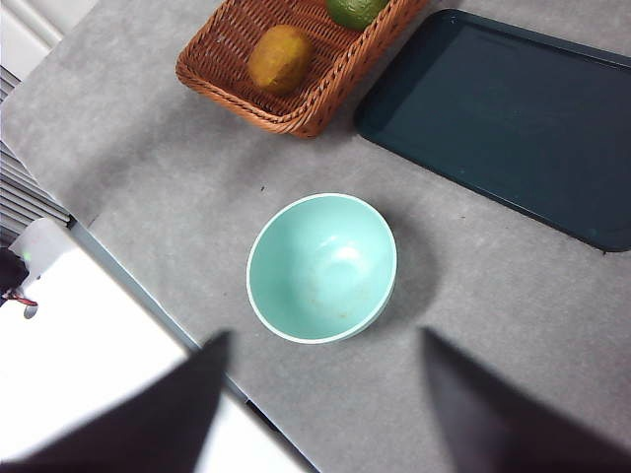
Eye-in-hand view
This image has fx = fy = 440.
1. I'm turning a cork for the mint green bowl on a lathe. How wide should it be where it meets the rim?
11 cm
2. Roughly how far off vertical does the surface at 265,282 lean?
22 degrees
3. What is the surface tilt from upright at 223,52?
24 degrees
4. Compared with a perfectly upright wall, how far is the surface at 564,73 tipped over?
90 degrees
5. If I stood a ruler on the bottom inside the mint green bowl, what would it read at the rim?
6 cm
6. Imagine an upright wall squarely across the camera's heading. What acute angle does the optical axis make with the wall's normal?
59 degrees
